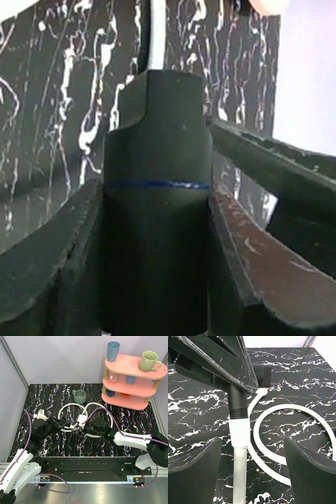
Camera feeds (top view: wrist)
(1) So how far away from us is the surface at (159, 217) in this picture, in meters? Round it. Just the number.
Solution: 0.12
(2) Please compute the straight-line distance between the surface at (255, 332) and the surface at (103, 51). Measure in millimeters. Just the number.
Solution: 430
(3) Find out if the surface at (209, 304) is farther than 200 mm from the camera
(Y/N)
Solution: N
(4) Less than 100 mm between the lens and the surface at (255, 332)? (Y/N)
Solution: Y
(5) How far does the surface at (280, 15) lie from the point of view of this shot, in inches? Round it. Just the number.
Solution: 33
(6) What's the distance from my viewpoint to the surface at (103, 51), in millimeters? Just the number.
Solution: 475
